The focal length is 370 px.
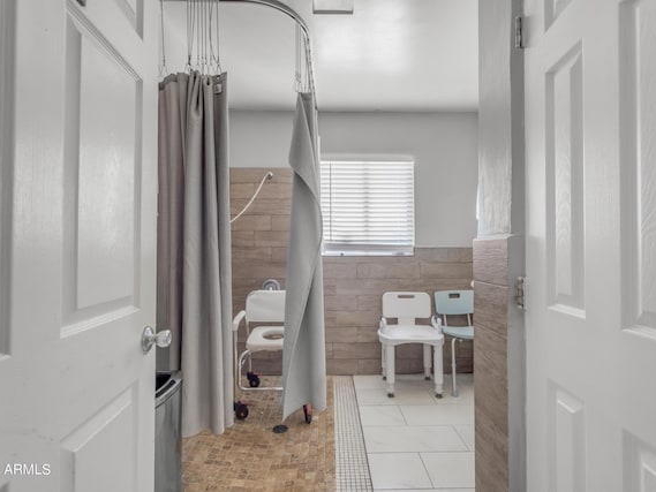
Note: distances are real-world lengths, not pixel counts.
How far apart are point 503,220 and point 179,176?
4.31ft

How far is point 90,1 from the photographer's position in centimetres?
74

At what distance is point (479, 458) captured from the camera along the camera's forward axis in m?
1.39

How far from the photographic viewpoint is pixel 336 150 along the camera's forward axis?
3.57 m

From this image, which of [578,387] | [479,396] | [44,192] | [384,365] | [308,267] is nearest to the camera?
[44,192]

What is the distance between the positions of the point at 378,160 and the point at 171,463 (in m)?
2.94

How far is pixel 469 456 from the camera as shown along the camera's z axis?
2073mm

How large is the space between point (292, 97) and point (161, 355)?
2.46 metres

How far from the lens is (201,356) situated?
1573 millimetres

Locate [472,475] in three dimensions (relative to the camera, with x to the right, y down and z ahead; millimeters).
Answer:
(745, 1184, 1893)

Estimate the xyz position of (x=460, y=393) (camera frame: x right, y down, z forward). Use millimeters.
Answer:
(1096, 1218, 3030)

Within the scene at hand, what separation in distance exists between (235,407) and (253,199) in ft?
5.86

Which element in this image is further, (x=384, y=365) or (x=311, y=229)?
(x=384, y=365)

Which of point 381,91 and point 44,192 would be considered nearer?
point 44,192

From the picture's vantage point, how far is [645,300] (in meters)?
0.64

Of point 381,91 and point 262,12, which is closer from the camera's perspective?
point 262,12

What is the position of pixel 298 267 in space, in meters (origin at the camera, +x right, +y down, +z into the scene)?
(-0.15, 0.11, 1.93)

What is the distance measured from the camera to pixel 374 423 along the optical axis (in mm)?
2501

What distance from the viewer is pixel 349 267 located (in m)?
3.49

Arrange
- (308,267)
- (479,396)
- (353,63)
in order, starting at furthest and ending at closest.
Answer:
(353,63)
(308,267)
(479,396)

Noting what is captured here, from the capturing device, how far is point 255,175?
3.49m

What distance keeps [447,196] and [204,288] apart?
8.85ft

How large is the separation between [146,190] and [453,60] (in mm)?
2423
